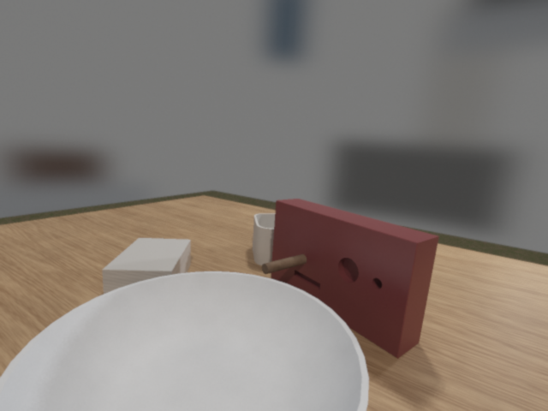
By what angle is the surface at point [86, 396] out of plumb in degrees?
56 degrees
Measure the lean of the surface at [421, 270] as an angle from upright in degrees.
0 degrees
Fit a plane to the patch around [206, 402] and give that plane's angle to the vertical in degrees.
90 degrees
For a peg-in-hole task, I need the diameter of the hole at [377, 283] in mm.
8 millimeters
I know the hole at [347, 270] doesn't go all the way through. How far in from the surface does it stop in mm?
7 millimeters
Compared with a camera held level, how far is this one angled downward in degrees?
12 degrees
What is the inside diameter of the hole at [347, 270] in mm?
20 millimeters
